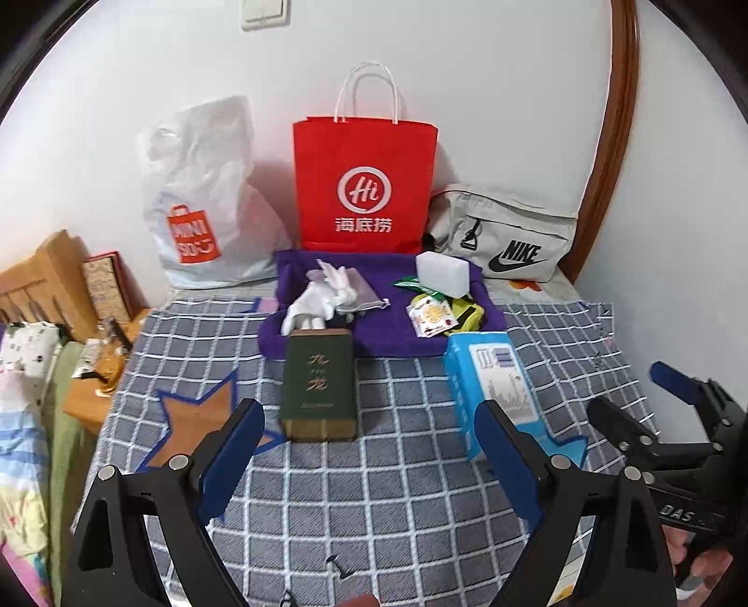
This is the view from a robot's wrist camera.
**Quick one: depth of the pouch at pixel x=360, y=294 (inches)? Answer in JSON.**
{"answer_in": 17.4}

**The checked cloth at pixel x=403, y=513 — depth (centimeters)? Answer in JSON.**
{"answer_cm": 25.1}

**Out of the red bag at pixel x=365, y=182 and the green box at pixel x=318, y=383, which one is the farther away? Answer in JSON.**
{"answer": "red bag"}

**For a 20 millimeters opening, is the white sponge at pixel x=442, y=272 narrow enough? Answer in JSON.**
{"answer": false}

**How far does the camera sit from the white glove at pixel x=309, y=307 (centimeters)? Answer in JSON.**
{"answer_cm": 39.6}

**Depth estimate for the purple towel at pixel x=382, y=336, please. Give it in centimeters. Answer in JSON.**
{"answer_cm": 38.0}

